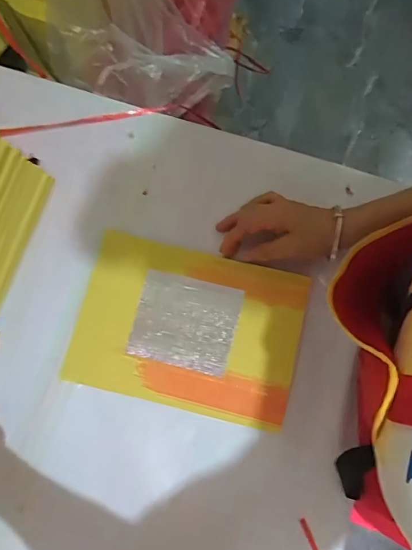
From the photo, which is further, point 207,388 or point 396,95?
point 396,95

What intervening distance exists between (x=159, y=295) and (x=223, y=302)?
68 mm

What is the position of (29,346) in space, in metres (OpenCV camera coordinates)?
(-0.194, 0.078, 0.481)

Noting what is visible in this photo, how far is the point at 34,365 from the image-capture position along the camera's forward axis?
1.576ft

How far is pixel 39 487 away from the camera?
0.43m

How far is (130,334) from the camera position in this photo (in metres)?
0.45

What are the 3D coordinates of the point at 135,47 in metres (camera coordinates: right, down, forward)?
(-0.084, -0.275, 0.508)

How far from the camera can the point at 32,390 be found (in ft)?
1.55

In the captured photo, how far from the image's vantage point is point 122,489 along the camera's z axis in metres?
0.44

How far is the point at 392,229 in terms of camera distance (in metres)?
0.27

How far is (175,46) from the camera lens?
0.56m

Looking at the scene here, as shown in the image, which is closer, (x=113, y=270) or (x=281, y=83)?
(x=113, y=270)

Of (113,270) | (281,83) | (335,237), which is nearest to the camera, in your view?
(335,237)

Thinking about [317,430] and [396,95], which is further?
[396,95]

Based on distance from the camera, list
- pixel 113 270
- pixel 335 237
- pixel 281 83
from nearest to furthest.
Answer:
pixel 335 237 → pixel 113 270 → pixel 281 83

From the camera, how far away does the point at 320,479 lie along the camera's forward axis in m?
0.44

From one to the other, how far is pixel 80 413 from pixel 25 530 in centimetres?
11.3

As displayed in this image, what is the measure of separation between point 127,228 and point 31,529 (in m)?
0.31

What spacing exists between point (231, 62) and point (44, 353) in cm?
42.5

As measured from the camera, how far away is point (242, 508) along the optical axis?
0.43m

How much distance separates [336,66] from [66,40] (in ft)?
4.24

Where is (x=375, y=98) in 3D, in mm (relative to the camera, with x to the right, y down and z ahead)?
(612, -639, 1504)

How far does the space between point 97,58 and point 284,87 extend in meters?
1.14
